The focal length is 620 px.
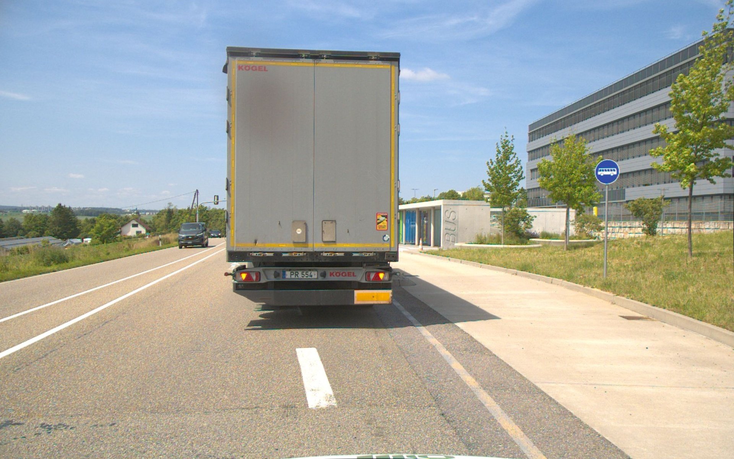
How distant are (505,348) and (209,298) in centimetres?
745

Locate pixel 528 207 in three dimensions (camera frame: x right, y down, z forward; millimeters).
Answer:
(14283, -1558, 56742)

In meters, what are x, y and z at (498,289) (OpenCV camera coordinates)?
(3.08, 1.49, 15.20)

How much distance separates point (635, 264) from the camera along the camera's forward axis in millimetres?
17064

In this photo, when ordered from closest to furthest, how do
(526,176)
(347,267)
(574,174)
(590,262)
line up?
1. (347,267)
2. (590,262)
3. (574,174)
4. (526,176)

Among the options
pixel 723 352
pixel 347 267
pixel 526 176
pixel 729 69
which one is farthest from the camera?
pixel 526 176

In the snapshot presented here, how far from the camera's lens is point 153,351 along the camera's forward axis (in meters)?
7.54

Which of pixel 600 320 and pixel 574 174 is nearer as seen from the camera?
pixel 600 320

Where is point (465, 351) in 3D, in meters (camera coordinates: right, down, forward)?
(1.12, 1.45, 7.47)

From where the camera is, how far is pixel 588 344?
26.7ft

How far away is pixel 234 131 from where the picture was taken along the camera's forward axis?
8.85m

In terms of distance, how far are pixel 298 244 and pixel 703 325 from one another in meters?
6.13

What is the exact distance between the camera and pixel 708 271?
13597mm

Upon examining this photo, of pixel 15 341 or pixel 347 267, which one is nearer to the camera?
pixel 15 341

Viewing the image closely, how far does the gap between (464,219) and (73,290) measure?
1127 inches

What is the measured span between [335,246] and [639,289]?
726 centimetres

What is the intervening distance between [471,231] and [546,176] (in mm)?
14474

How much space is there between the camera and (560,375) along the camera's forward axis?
6395 mm

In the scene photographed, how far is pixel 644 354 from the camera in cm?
763

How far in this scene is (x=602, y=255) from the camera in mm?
20198

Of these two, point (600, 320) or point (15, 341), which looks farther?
point (600, 320)

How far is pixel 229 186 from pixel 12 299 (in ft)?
26.1

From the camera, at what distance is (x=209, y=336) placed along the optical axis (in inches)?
340
